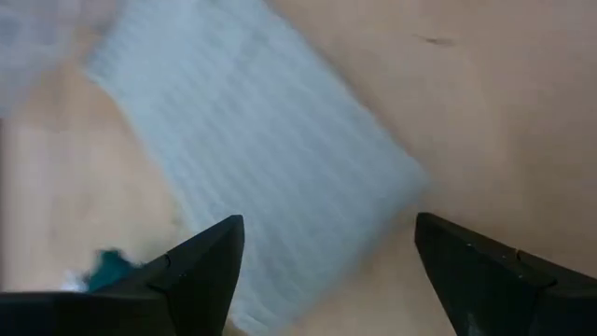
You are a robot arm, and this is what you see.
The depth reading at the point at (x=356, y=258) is twelve centimetres.
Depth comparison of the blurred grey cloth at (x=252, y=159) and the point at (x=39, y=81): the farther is the point at (x=39, y=81).
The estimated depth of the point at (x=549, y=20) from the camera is nine centimetres.
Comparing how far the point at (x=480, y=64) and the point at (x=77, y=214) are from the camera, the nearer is the point at (x=480, y=64).
